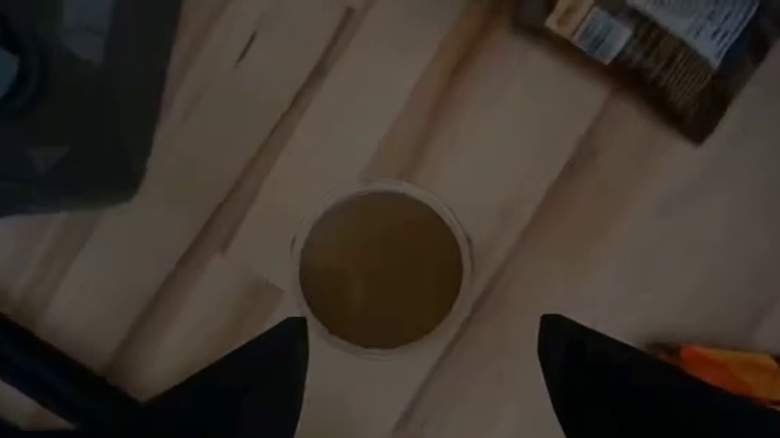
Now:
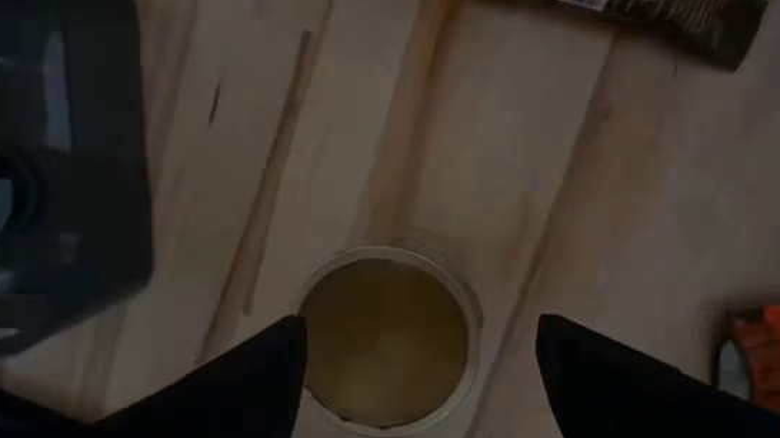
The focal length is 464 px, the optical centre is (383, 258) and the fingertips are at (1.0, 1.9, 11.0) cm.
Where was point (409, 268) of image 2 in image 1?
[423, 207]
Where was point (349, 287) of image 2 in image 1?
[357, 216]
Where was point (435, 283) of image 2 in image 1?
[444, 227]
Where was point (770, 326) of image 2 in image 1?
[683, 361]
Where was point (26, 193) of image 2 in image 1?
[27, 79]
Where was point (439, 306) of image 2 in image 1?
[442, 251]
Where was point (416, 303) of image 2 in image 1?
[421, 242]
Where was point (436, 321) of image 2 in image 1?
[435, 263]
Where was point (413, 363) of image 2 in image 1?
[404, 297]
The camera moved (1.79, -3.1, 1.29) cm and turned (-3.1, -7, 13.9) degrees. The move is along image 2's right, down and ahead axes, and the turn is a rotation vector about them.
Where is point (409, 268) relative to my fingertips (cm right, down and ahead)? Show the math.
In image 1: (423, 207)
Lens distortion: small
Without the rotation = (423, 207) rotated by (3.1, 7, -13.9) degrees = (464, 165)
Shift in y = 165 − 268 = -103 px
Pixels from centre = 165 − 258 = -93 px
Depth = (focal length × move down − pixels from centre × move ahead) / shift = (464 × (-3.1) − (-93) × 1.29) / (-103) = (-1438.4 − (-119.97)) / (-103) = -1318.43 / (-103) = 12.8 cm
Right of the camera = (x − centre x) × depth / focal length = (409 − 383) × 12.8 / 464 = 0.7 cm
Down from the camera = (y − centre y) × depth / focal length = (268 − 258) × 12.8 / 464 = 0.3 cm
From the fingertips = (right, down, depth) − fingertips = (0.7, 0.3, 12.8) − (1.0, 1.9, 11.0) = (-0.3, -1.6, 1.8) cm
Between the fingers? no
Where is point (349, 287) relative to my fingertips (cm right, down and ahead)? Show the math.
In image 1: (357, 216)
Lens distortion: small
Without the rotation = (357, 216) rotated by (3.1, 7, -13.9) degrees = (401, 191)
Shift in y = 191 − 287 = -96 px
Pixels from centre = 191 − 258 = -67 px
Depth = (focal length × move down − pixels from centre × move ahead) / shift = (464 × (-3.1) − (-67) × 1.29) / (-96) = (-1438.4 − (-86.43)) / (-96) = -1351.97 / (-96) = 14.1 cm
Right of the camera = (x − centre x) × depth / focal length = (349 − 383) × 14.1 / 464 = -1.0 cm
Down from the camera = (y − centre y) × depth / focal length = (287 − 258) × 14.1 / 464 = 0.9 cm
From the fingertips = (right, down, depth) − fingertips = (-1.0, 0.9, 14.1) − (1.0, 1.9, 11.0) = (-2.0, -1.0, 3.1) cm
Between the fingers? no
